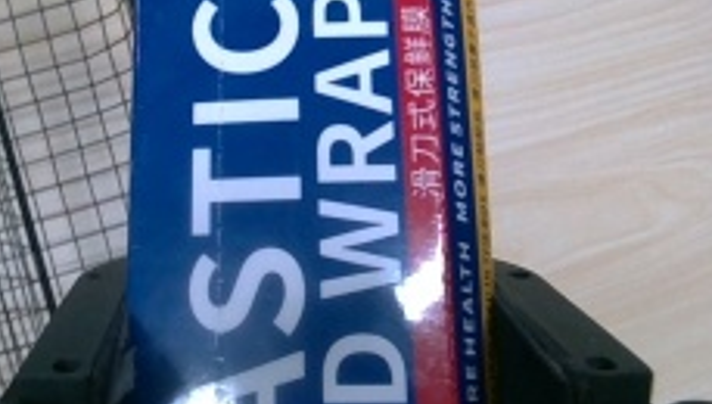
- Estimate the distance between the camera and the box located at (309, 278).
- 8.1 centimetres
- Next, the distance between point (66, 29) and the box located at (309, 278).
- 29.1 centimetres
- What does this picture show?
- A blue printed box with large white lettering is close to the camera between two dark gripper fingers, with a pale wood-look surface and a black wire grid behind it.
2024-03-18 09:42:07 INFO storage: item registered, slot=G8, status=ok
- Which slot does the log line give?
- Slot G8
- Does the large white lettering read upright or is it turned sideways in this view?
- The lettering is turned sideways.
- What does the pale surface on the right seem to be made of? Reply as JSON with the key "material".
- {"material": "wood or a wood-look laminate"}
